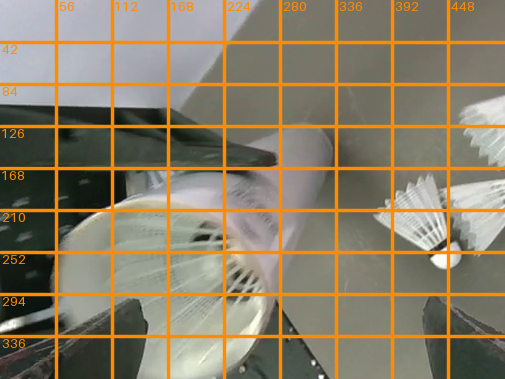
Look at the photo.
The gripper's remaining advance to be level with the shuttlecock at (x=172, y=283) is 1.2cm.
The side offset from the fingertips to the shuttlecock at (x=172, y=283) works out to 3.9cm to the left.
